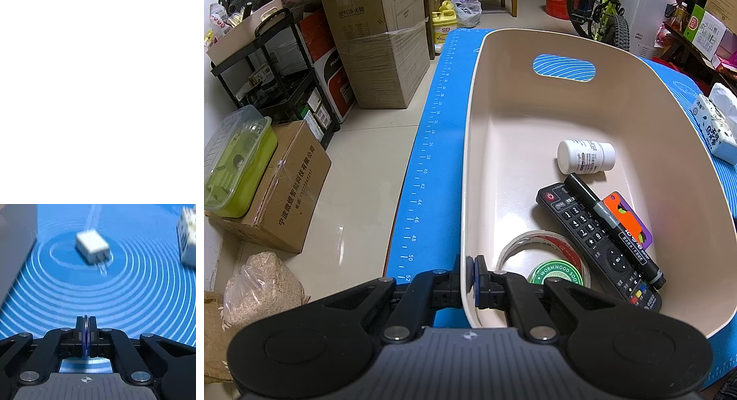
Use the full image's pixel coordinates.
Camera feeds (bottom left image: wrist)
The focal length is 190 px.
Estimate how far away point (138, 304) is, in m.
0.24
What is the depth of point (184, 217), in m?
0.32
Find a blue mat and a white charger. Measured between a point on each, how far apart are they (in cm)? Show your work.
Blue mat: pixel (138, 298), depth ≈ 24.3 cm
White charger: pixel (92, 246), depth ≈ 27.0 cm
Offset across the image ≈ 9.4 cm
Depth offset = 27.0 - 24.3 = 2.7 cm
Straight-line distance = √(offset across the image² + depth offset²) = √(9.4² + 2.7²) = 9.8 cm
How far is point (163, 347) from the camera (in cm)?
8.1
